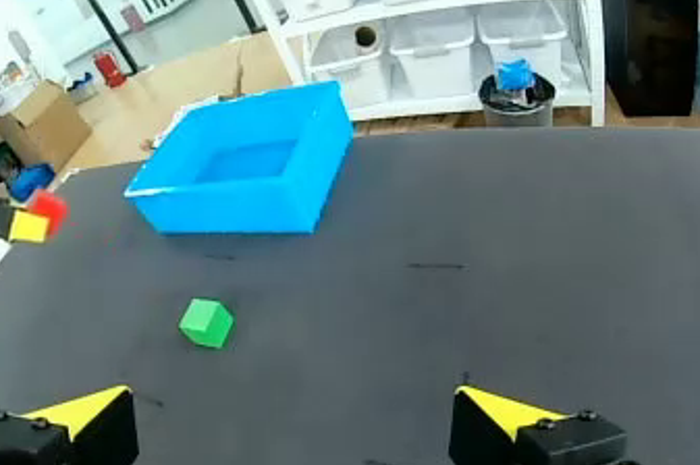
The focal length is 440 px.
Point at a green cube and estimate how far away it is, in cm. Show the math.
Location: (208, 318)
Edges: (184, 313), (230, 332)
Span in the image = sqrt((230 - 184)^2 + (332 - 313)^2) = 50 px
Physical span ≈ 4.3 cm
Depth = focal length * physical span / span in the image = 440 * 4.3 / 50 = 37.8 cm
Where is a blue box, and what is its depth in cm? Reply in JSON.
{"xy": [248, 165], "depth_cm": 54.3}
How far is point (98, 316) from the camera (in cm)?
45.8
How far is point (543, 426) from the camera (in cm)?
7.3
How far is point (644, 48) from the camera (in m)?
1.093
